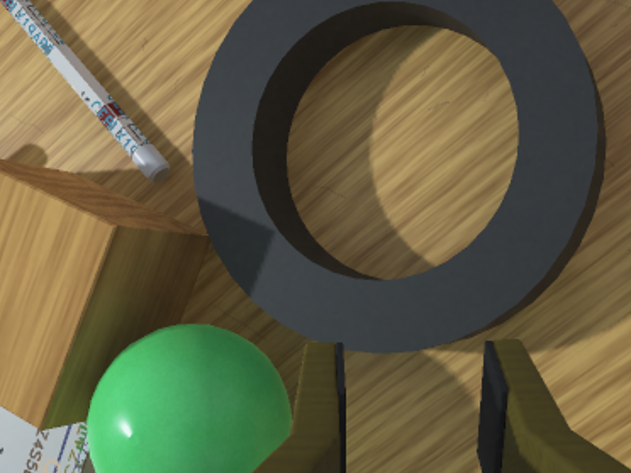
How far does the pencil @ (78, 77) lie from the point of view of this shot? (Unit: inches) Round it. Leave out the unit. 12
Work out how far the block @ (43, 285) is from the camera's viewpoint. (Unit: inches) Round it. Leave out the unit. 10
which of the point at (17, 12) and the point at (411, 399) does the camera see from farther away point at (17, 12)
